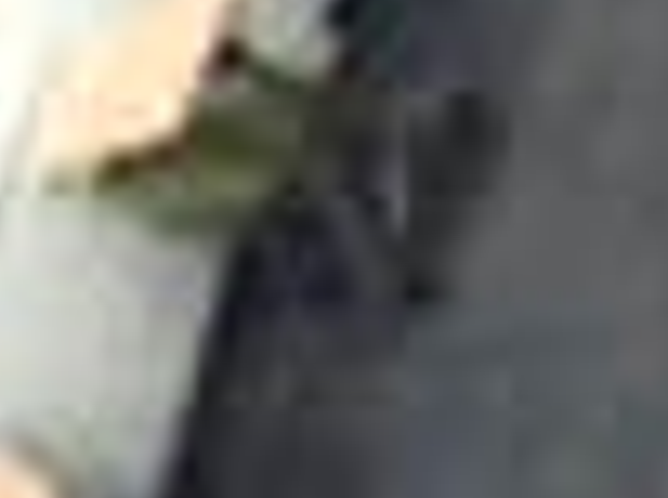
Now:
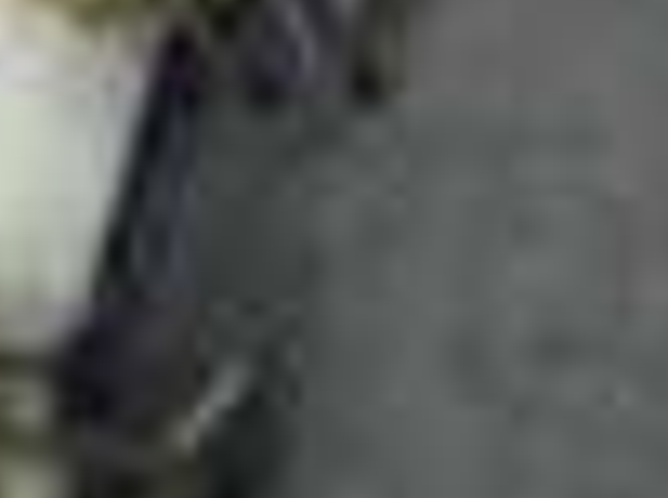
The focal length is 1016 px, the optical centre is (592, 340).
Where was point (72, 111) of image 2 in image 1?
[152, 312]
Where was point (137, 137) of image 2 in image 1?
[212, 337]
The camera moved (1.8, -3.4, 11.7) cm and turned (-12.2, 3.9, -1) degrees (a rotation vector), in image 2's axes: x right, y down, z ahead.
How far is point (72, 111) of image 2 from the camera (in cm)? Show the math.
Same point in image 1: (152, 312)
Lens distortion: too large to triangulate
Depth ≈ 251.4 cm
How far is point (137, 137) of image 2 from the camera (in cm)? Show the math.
Same point in image 1: (212, 337)
Lens distortion: too large to triangulate
Depth ≈ 254.6 cm
